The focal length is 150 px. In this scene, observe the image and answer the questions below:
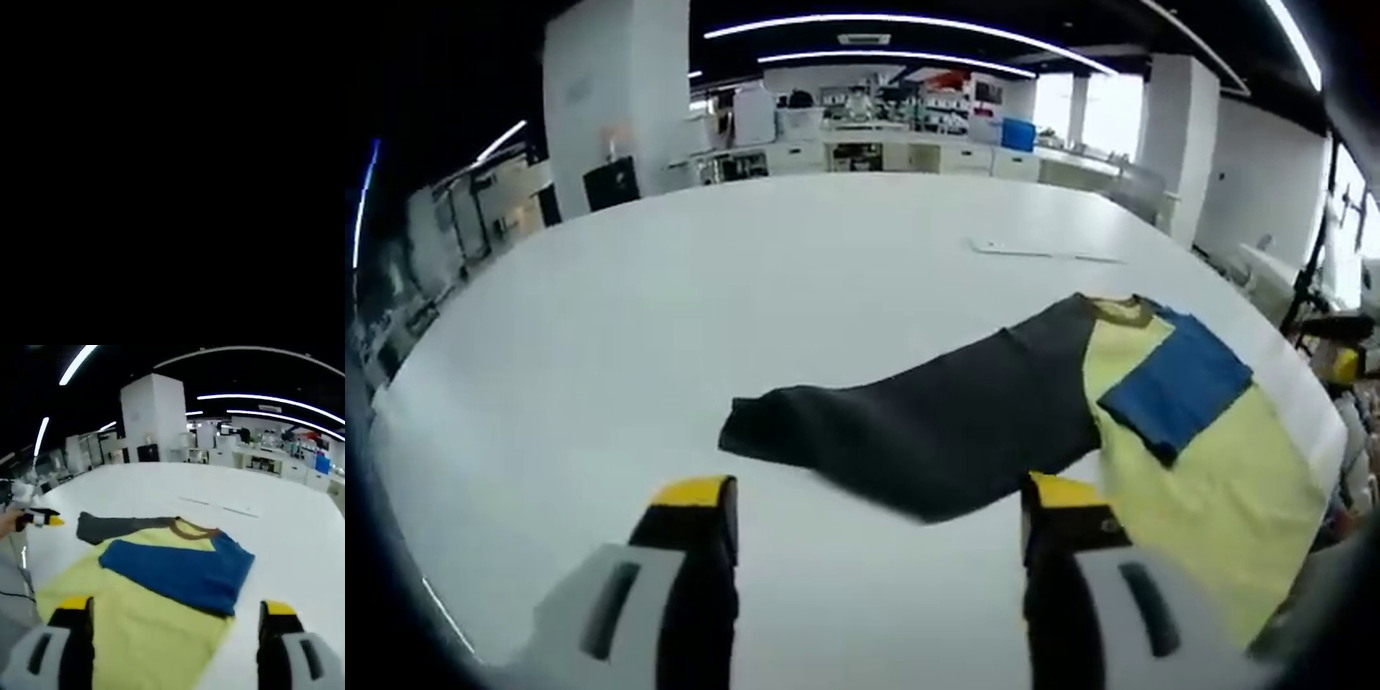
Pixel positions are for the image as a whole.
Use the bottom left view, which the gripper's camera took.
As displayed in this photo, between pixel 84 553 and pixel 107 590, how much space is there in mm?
157

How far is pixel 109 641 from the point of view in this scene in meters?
0.159

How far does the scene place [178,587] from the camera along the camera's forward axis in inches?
9.48

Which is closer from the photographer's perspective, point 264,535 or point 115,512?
point 264,535

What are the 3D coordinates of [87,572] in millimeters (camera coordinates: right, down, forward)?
(-194, 121, 288)

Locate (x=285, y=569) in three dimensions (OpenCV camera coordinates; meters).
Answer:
(0.234, 0.102, 0.234)

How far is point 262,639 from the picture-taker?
0.057 metres

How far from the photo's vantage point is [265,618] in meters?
0.069

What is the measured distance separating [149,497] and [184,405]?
3.416 meters

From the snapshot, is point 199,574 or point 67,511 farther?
point 67,511

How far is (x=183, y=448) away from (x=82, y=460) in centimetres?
404.8

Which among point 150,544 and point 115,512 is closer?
point 150,544

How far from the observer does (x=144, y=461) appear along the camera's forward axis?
2695mm

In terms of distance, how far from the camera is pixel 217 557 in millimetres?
292

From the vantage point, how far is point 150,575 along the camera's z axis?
270 mm

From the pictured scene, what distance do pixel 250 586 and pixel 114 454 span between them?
18.613 feet

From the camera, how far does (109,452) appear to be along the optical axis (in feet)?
16.054
